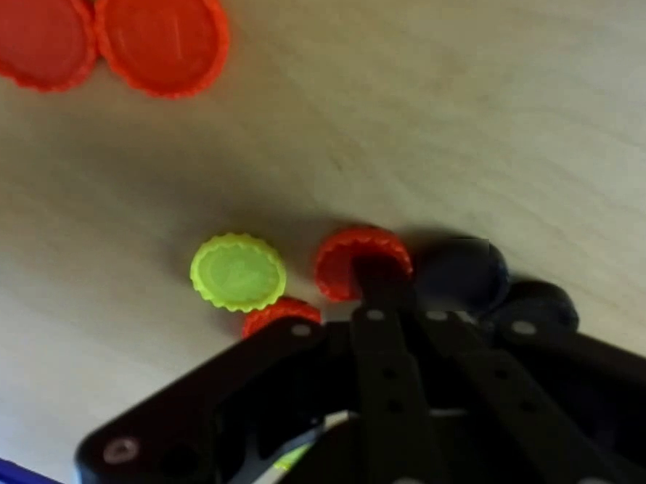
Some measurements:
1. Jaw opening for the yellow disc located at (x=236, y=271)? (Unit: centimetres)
3.2 centimetres.
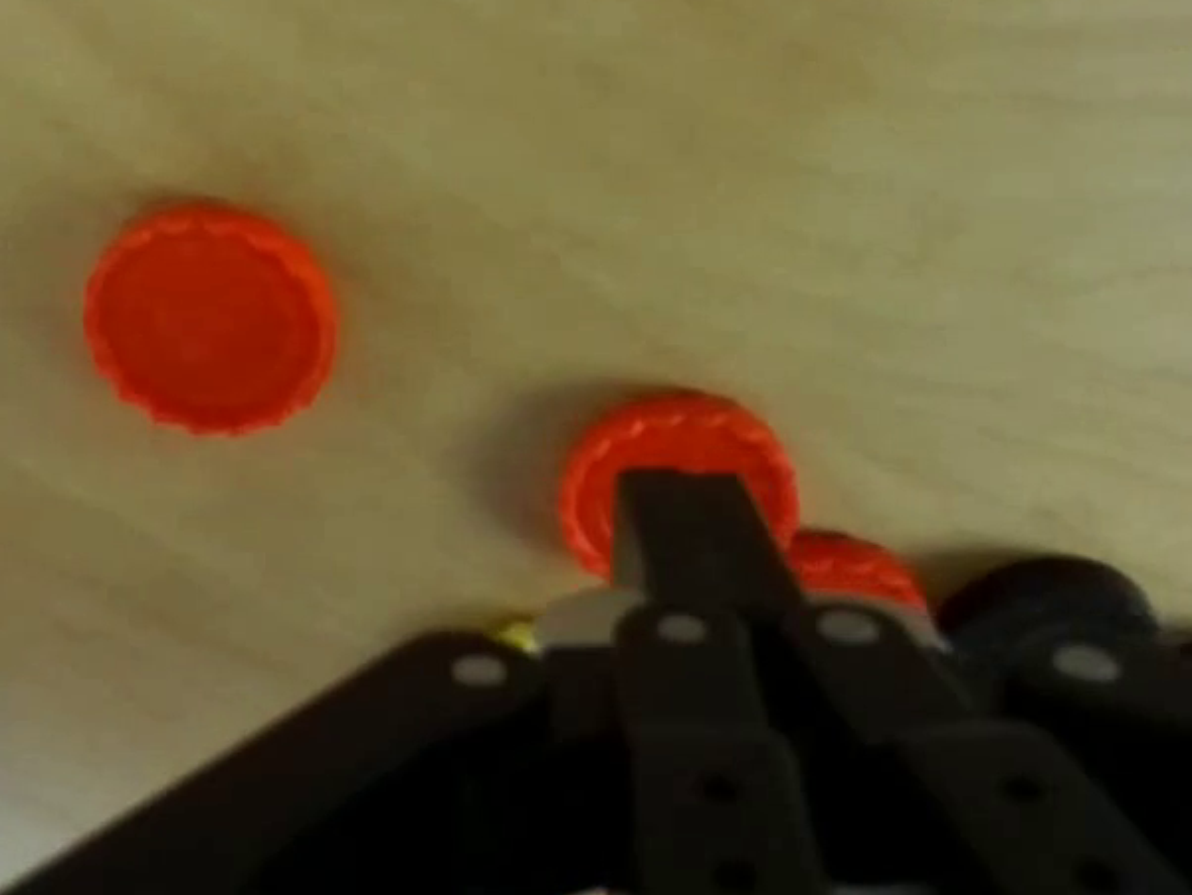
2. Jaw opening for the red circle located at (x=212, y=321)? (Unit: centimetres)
3.2 centimetres.
